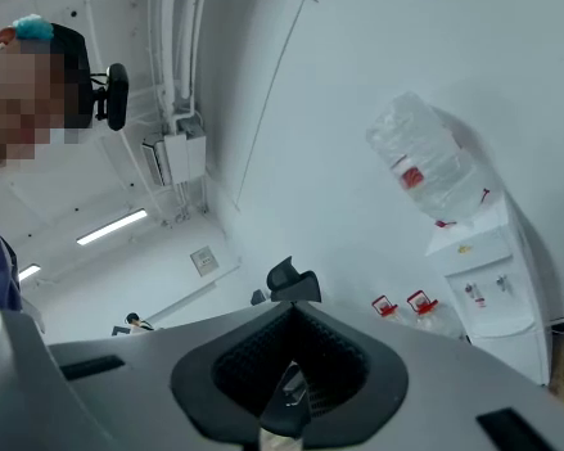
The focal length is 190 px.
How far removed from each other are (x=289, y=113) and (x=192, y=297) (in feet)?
13.748

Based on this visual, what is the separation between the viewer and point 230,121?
1.867 meters

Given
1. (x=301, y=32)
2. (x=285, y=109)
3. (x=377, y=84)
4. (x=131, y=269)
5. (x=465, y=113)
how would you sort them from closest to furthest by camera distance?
(x=465, y=113), (x=377, y=84), (x=301, y=32), (x=285, y=109), (x=131, y=269)

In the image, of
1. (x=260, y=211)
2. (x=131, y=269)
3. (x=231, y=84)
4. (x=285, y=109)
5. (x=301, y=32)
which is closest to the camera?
(x=301, y=32)

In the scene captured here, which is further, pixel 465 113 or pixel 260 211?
pixel 260 211

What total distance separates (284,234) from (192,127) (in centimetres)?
169.6

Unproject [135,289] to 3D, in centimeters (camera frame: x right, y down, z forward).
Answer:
(-304.7, 137.9, 349.8)

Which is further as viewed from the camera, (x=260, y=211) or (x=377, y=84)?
(x=260, y=211)

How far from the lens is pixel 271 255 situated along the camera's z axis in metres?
2.645

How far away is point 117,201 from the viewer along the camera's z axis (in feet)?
9.300

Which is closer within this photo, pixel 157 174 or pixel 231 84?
pixel 231 84

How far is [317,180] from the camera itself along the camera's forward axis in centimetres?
127.9

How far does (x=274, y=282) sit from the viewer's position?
4.584 feet

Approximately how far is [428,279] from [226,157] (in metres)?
2.435

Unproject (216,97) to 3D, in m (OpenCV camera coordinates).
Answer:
(-0.763, -1.429, 1.869)

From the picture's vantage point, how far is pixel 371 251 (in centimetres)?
116.5

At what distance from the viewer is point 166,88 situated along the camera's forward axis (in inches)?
50.34

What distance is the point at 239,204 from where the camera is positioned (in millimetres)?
2762

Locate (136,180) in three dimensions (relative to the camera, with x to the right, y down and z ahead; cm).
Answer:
(-244.1, -70.2, 280.3)

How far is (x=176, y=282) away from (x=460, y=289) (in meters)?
4.580

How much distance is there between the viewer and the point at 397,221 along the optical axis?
3.012 ft

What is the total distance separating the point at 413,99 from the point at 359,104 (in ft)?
1.293

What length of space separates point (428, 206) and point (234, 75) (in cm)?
182.2
